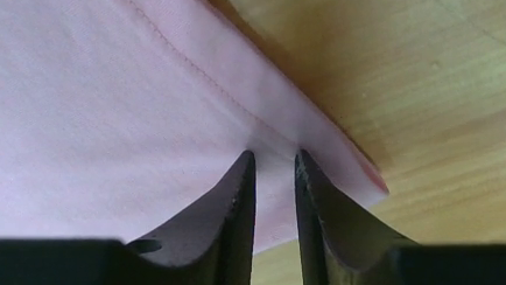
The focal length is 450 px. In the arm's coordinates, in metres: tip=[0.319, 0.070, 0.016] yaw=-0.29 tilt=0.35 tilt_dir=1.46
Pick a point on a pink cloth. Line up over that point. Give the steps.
Pink cloth: pixel (86, 96)
Where the gripper would land: (276, 166)
Offset right in the picture: about -0.059 m
Offset up in the picture: about 0.024 m
Picture right, in the arm's axes = (cos(yaw), sin(yaw)) = (cos(-0.29), sin(-0.29)) = (0.958, -0.286)
Picture up, in the arm's axes = (-sin(yaw), cos(yaw)) = (0.286, 0.958)
Move = offset right * picture right + offset up * picture up = -0.059 * (0.958, -0.286) + 0.024 * (0.286, 0.958) = (-0.050, 0.040) m
Goal = tip + move = (0.319, 0.070) + (-0.050, 0.040) = (0.269, 0.110) m
Length of the move = sqrt((-0.050)^2 + 0.040^2) = 0.064 m
Already lined up (within 0.02 m)? 0.064 >= 0.02, so no
